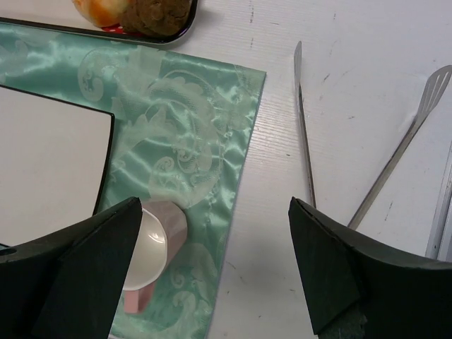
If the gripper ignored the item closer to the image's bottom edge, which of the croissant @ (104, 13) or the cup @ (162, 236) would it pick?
the croissant

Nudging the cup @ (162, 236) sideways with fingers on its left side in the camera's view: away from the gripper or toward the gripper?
toward the gripper

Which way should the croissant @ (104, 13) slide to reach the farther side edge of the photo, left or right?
right

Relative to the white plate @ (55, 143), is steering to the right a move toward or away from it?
away from

